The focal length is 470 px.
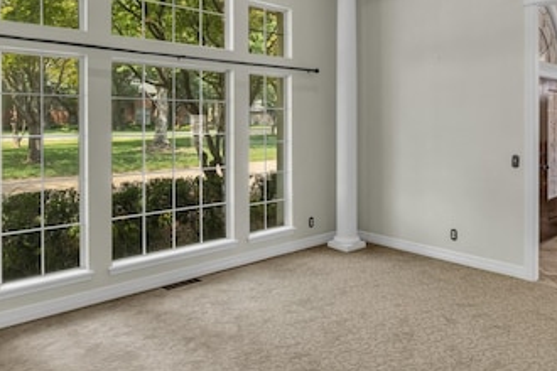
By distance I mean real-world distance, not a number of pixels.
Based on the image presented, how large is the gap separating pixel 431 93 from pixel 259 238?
2.35m

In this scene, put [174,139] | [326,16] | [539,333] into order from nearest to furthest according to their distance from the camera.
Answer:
[539,333] < [174,139] < [326,16]

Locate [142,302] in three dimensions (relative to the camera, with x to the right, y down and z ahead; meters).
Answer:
(-1.02, 0.89, 4.03)

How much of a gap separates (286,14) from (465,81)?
2.06 m

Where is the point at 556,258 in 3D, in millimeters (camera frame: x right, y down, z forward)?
(2988, 786, 4749)

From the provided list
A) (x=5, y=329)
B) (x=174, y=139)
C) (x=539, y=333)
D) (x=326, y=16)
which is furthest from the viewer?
(x=326, y=16)

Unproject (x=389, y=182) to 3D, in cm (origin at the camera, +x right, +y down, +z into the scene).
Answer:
(129, -4, 527)

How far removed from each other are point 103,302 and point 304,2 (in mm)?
3505

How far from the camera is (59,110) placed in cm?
380

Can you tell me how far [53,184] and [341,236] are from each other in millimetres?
2877

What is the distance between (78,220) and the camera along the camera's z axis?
3987 millimetres

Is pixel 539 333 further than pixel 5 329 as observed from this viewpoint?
No

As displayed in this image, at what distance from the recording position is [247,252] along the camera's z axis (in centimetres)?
493

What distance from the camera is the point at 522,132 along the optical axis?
396cm

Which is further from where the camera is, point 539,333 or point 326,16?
point 326,16

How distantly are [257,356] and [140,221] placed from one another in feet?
5.95

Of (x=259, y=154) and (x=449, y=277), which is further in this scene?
(x=259, y=154)

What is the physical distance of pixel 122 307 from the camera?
3.94 meters

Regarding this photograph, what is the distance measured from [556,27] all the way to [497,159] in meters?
2.73

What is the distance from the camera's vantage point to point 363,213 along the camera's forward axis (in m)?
5.60

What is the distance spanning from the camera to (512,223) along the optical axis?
13.6ft

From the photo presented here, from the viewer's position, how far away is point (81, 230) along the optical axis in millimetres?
3977

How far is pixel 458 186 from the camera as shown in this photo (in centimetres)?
456
